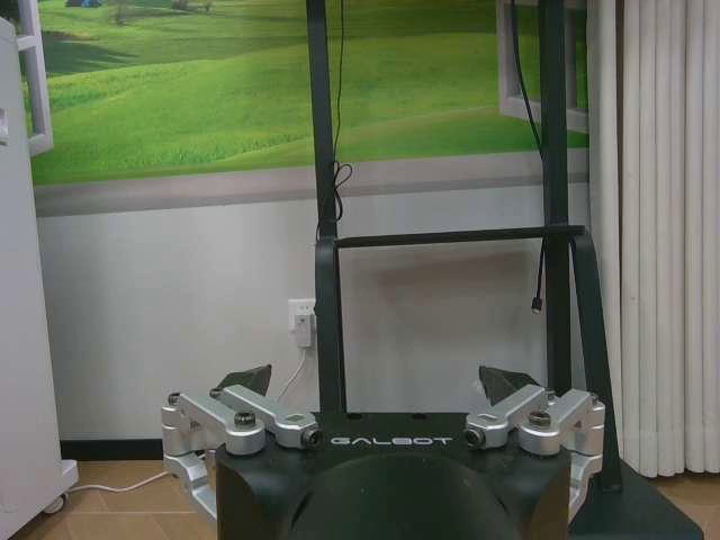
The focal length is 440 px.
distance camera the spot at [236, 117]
44.4 inches
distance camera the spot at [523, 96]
41.6 inches
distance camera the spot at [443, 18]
42.4 inches
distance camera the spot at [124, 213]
45.9 inches
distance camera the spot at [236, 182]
45.0 inches
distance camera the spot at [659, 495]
31.6 inches
